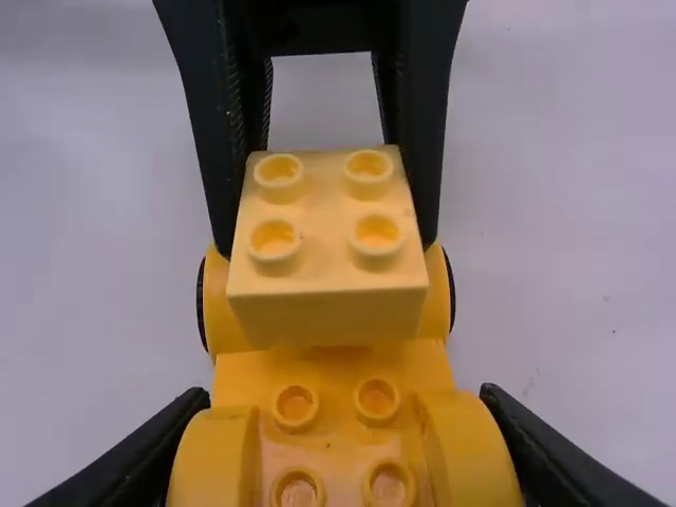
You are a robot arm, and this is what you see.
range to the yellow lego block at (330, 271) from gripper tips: 4 centimetres
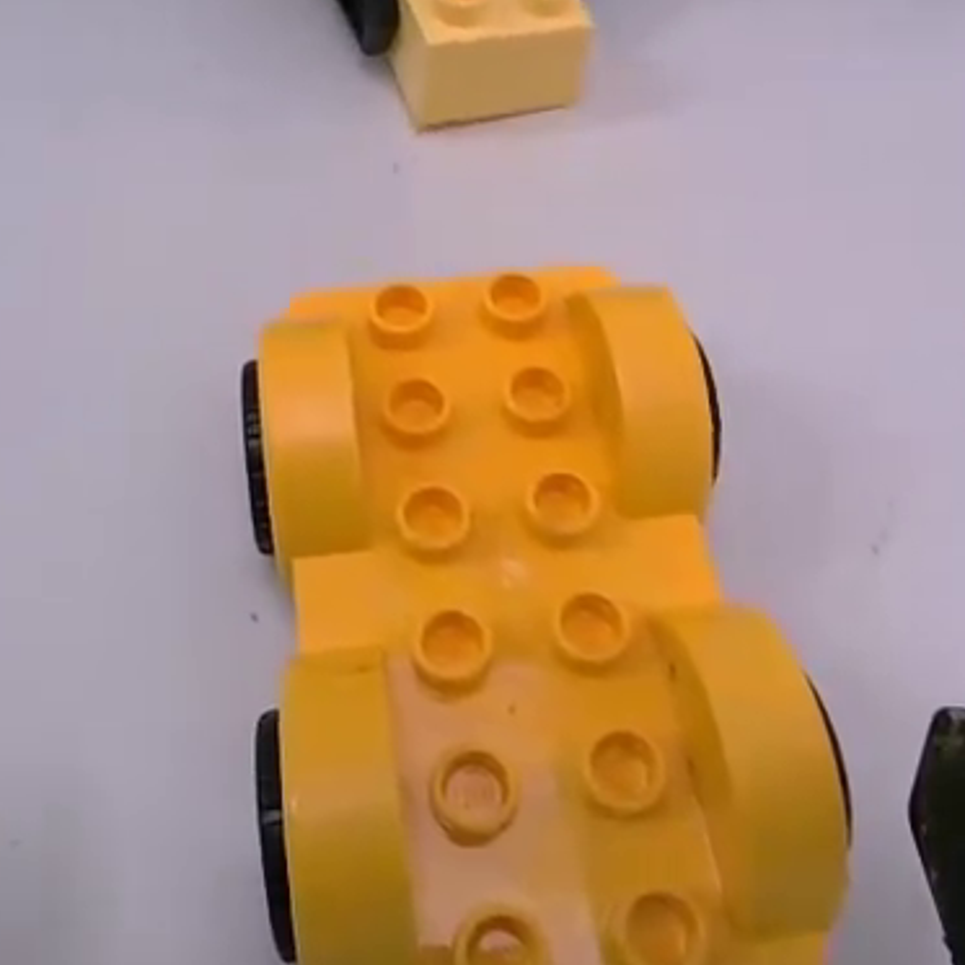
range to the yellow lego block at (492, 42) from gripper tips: 13 centimetres
